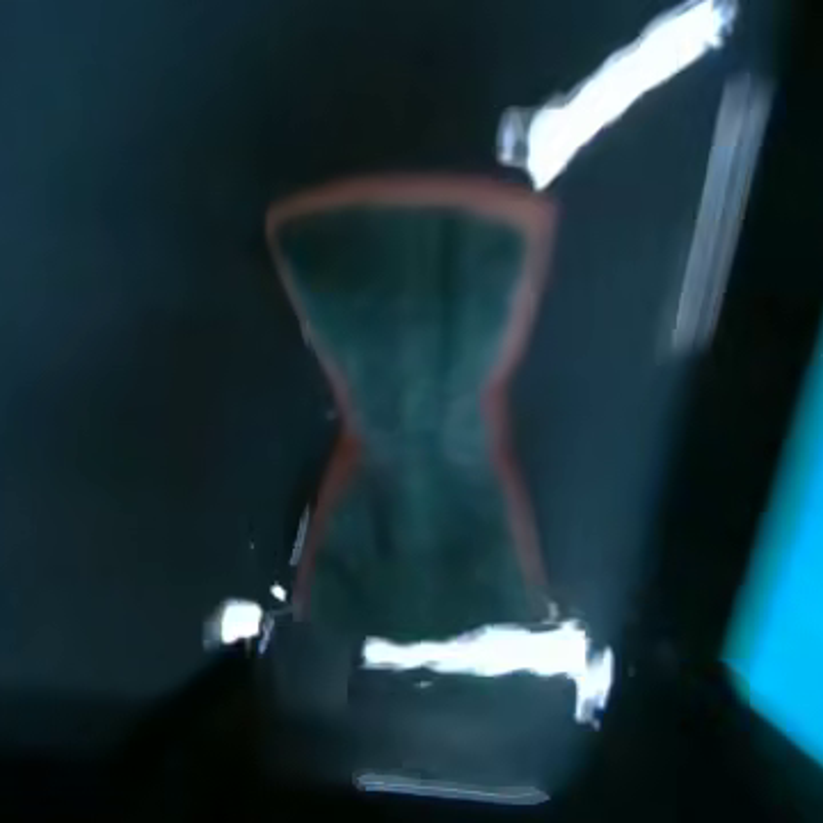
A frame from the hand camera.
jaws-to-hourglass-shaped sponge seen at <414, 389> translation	Left: 0 inches, up: 0 inches, forward: 3 inches
